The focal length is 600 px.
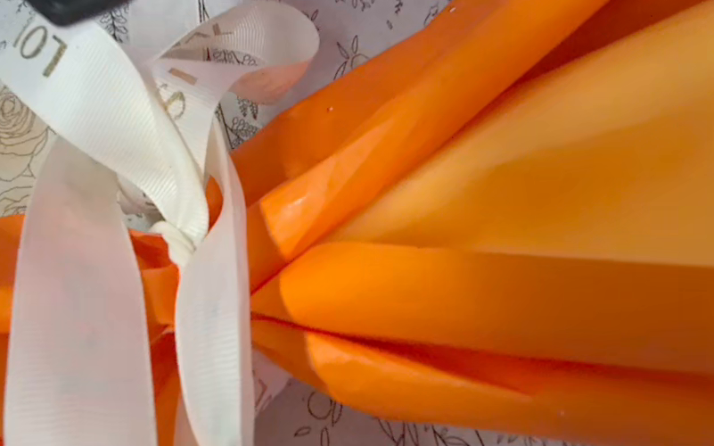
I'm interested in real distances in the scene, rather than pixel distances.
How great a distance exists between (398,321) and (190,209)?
0.053 meters

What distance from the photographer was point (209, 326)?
11.4cm

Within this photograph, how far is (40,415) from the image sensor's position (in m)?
0.099

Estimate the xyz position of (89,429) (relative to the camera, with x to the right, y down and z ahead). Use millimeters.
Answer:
(-47, 34, 102)

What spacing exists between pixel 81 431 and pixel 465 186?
0.289ft

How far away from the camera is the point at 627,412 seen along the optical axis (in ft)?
0.411

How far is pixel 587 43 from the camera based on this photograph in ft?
0.497

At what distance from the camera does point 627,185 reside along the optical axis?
13.8cm

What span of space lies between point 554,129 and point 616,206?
1.9 cm

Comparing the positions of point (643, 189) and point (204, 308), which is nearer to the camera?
point (204, 308)

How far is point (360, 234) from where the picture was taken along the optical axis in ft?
0.431

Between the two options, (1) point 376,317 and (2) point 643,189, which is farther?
(2) point 643,189

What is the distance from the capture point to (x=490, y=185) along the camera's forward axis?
13.6 cm

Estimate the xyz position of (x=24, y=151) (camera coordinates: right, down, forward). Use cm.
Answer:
(-10.9, -2.2, 17.9)

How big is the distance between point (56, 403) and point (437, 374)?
2.78 inches

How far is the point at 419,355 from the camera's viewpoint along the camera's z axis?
4.93 inches

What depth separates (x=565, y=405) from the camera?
0.124 m

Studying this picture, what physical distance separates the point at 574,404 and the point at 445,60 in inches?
2.66

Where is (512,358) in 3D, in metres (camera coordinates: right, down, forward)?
(0.027, 0.023, 0.124)

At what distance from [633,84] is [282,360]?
0.303ft

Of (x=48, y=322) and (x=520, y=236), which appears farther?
(x=520, y=236)
